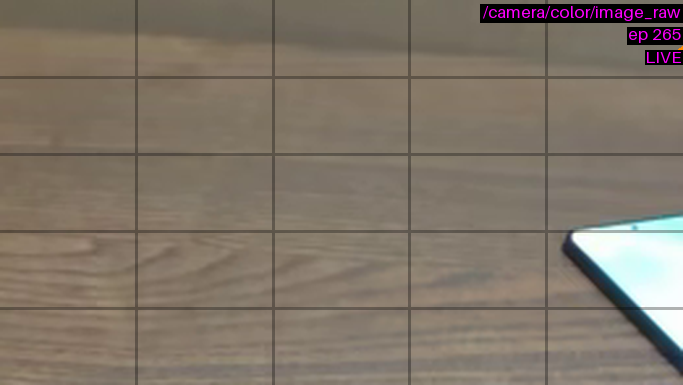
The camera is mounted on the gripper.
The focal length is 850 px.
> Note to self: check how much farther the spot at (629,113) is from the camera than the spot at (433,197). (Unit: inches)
4.5 in
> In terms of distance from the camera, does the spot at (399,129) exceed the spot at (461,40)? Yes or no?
no
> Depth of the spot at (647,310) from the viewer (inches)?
15.5 in
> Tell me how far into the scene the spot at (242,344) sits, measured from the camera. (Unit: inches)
13.8 in
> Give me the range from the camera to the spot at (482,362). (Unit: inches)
14.3 in
